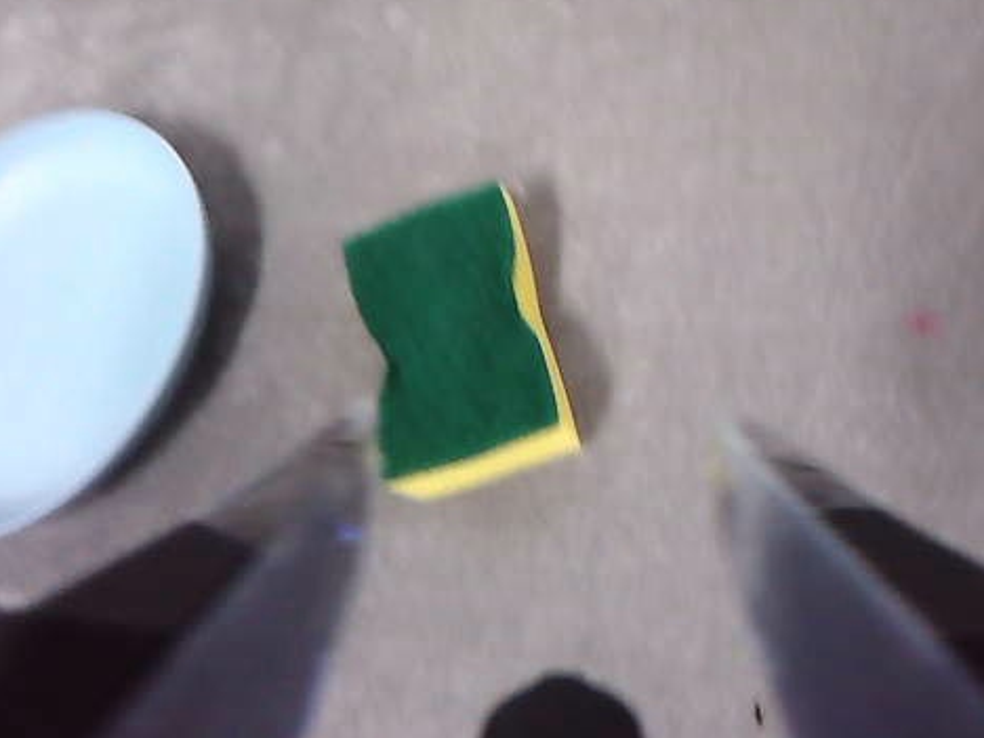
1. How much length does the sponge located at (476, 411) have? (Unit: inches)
About 4.0 in, I think.
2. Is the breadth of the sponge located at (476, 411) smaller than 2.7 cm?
No.
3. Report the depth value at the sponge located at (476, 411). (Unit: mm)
Roughly 316 mm from the viewpoint.
